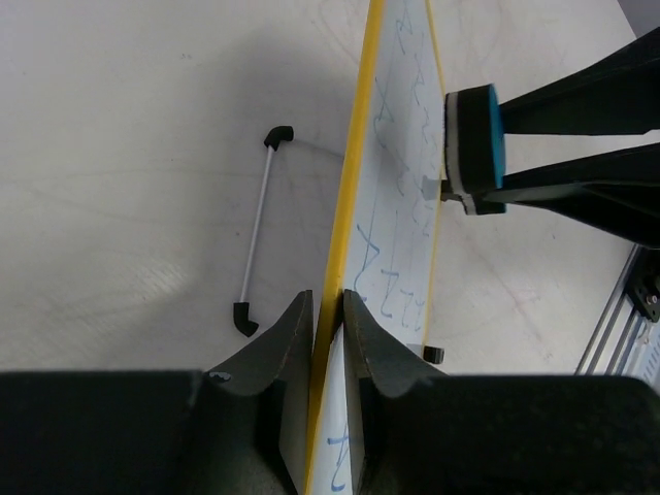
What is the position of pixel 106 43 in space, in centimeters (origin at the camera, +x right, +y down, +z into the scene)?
(-14.7, -13.7, 26.0)

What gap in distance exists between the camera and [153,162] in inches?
10.47

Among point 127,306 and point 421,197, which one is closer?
point 127,306

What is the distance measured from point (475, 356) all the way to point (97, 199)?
0.338 metres

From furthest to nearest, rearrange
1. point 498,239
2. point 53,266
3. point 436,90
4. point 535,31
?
point 535,31
point 498,239
point 436,90
point 53,266

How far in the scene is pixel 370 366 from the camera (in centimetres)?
8.0

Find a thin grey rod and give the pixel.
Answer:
(256, 234)

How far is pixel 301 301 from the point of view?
130 millimetres

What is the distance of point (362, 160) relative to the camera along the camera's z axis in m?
0.157

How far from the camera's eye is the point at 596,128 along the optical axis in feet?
0.550

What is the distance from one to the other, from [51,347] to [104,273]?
5.0 centimetres

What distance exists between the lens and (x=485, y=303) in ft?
1.293

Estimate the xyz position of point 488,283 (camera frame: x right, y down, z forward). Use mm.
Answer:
(154, 29, 399)

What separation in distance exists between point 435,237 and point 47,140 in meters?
0.291

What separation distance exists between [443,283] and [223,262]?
20.1 centimetres

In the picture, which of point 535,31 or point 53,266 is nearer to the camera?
point 53,266

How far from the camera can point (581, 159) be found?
14.4 cm

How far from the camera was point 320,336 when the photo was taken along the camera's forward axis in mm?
131
